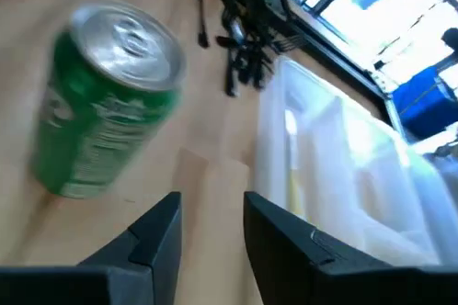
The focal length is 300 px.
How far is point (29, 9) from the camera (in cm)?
27.5
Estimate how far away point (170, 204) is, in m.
0.091
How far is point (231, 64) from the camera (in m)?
0.405
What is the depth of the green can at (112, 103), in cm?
13.8
